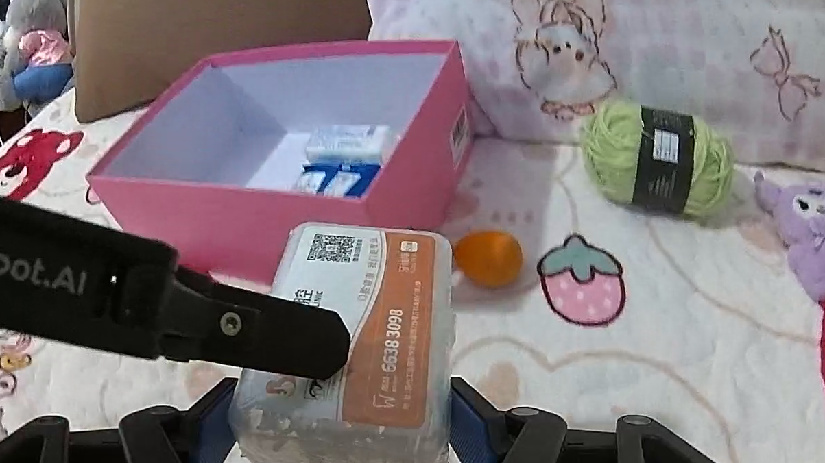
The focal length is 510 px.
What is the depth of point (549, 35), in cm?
37.8
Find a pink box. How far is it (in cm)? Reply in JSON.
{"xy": [180, 158], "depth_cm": 51.4}
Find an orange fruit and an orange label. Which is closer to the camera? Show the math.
Orange fruit: pixel (489, 257), depth: about 33.2 cm
Orange label: pixel (390, 350), depth: about 13.4 cm
Depths: 13.4 < 33.2
Closer: orange label
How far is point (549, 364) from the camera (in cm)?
29.6
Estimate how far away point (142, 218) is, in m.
0.423
